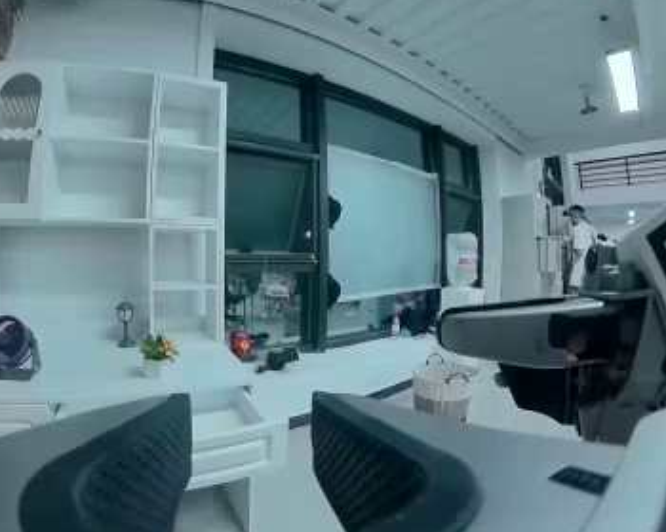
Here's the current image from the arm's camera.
Prompt: Can you tell me which is farther away, the spot at pixel <248, 331> or the drawer at <227, 432>?
Response: spot at pixel <248, 331>

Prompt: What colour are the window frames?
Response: The window frames are dark, close to black.

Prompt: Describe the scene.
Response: A bright indoor room has a white desk with drawers and shelving on the left, and tall dark-framed windows with a pale panel or blind behind. Dark gripper fingers reach in from the bottom, and another piece of robotic-looking equipment is on the right. A person stands in the background near the right edge.

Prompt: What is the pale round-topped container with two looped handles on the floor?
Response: It is a basket.

